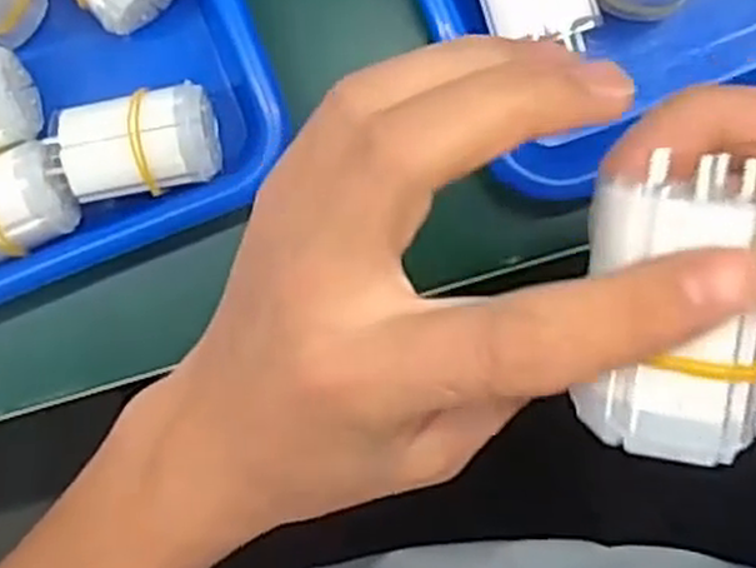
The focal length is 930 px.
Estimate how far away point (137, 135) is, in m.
0.34
